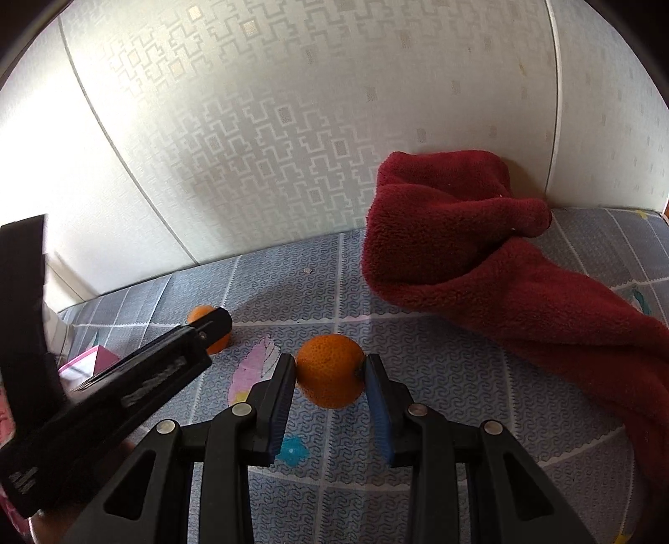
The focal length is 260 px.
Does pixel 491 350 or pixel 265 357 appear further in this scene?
pixel 265 357

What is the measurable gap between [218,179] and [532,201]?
0.236 m

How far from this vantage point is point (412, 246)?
0.116 metres

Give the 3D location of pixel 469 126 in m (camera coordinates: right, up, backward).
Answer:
(0.107, 0.126, -0.144)

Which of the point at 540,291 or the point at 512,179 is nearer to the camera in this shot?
the point at 540,291

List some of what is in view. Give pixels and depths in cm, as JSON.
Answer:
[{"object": "red towel", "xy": [481, 251], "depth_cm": 11.4}]

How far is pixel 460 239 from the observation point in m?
0.110

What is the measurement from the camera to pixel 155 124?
144mm

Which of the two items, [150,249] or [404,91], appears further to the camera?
[150,249]

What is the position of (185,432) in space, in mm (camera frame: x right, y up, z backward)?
(-47, -46, -65)

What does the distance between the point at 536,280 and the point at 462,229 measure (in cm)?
5.0

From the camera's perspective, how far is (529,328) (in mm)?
95

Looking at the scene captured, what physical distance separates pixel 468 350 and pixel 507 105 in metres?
0.186

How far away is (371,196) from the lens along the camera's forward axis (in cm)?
20.6

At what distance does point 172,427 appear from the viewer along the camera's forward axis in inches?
2.48

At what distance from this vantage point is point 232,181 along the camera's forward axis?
0.646 ft

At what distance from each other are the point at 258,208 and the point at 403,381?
0.610ft

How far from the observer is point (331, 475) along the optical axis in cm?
11.4
